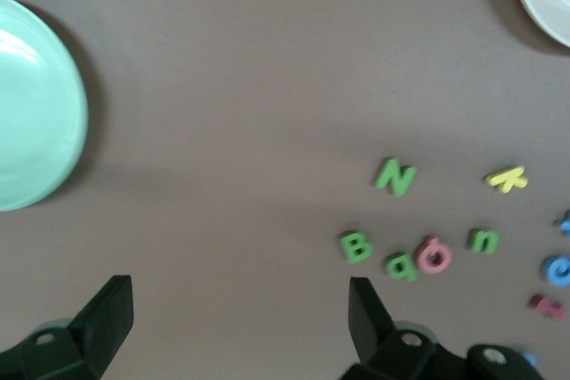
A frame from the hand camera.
- in-plane offset from the gripper's centerline to the green plate near [18, 98] (cm): 22.0 to the left, 10.0 up
- the green plate near [18, 98] distance from lens (cm): 35.0
- fingertips to the small green letter near [356, 248] along approach axis (cm): 21.6
- the small green letter near [356, 248] left-right relation to gripper: right
